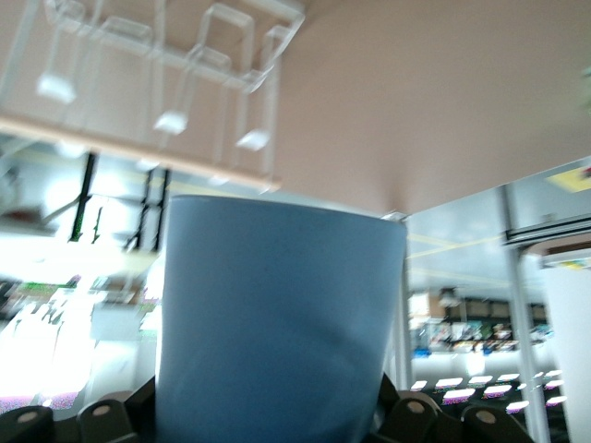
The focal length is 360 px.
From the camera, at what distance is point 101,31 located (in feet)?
1.280

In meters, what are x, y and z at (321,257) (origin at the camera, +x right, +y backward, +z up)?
(0.005, -0.084, -0.008)

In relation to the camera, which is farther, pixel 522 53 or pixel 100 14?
pixel 522 53

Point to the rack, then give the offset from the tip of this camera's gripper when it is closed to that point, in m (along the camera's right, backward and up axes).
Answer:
[184,64], offset (-0.130, -0.272, 0.260)

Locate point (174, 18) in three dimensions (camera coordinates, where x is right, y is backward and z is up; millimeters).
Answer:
(-129, -372, 217)

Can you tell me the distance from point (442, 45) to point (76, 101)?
0.492 m

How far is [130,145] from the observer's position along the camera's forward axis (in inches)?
12.25

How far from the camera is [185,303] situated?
3.57 inches

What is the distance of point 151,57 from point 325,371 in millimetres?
452

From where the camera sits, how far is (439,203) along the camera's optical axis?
88.8 cm

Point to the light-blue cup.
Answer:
[277, 314]

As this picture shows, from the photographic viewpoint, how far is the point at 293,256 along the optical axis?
8.2 cm

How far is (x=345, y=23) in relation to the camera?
373 millimetres

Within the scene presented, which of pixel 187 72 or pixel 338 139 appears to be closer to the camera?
pixel 187 72

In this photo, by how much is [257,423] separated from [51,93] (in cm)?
27.6

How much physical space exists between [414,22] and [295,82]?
158 mm

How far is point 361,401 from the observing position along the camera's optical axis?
99mm

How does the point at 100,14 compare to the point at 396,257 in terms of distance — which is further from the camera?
the point at 100,14

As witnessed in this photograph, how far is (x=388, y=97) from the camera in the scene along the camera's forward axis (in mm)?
491
